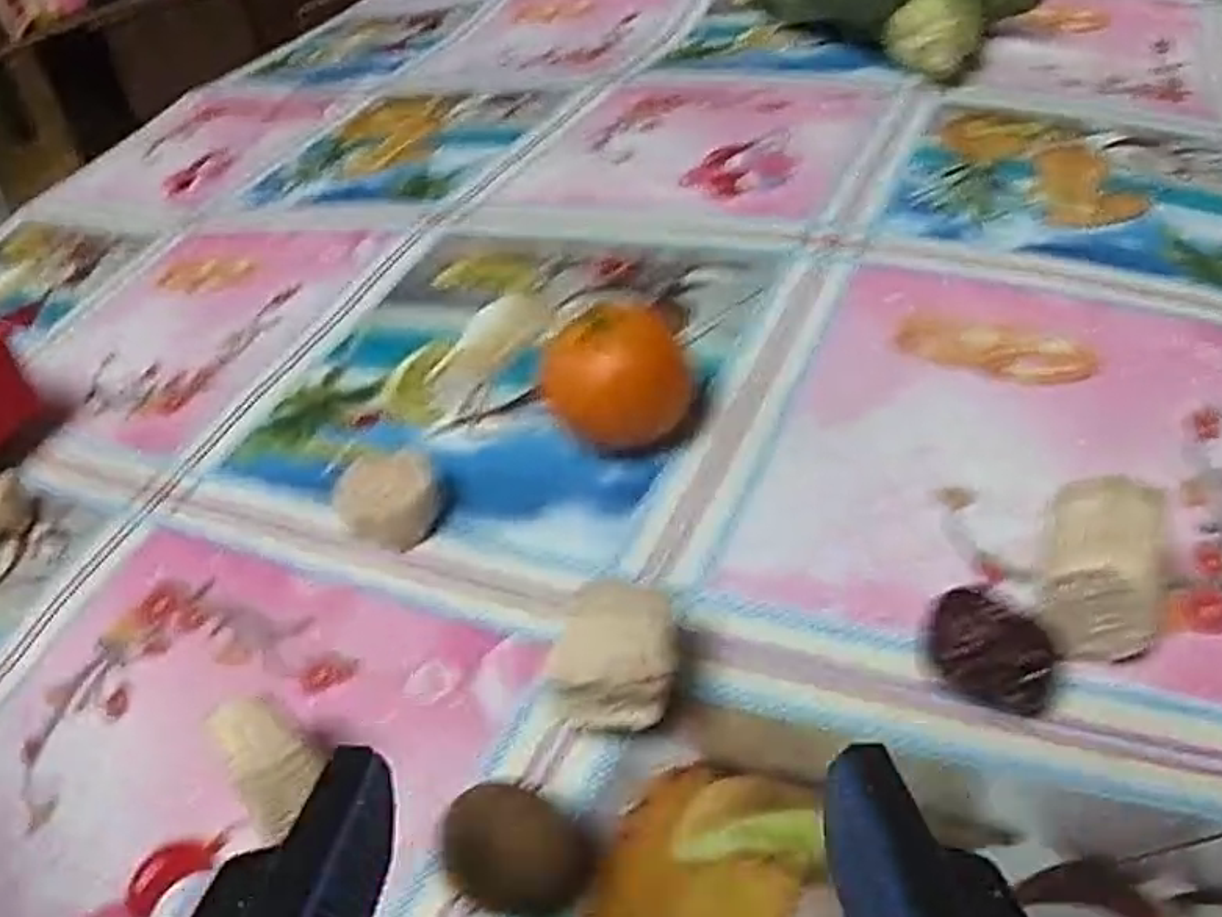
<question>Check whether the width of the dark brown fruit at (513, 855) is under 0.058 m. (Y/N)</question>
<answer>Y</answer>
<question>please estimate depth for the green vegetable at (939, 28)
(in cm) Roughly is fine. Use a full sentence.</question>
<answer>The z-distance from the camera to the green vegetable at (939, 28) is 35 cm.</answer>
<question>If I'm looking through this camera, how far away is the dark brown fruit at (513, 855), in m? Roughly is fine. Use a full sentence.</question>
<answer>Along the camera's viewing axis, the dark brown fruit at (513, 855) is 0.14 m out.</answer>
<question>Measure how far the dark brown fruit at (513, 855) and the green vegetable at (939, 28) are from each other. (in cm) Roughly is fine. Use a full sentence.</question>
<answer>The real-world distance between the dark brown fruit at (513, 855) and the green vegetable at (939, 28) is approximately 37 cm.</answer>
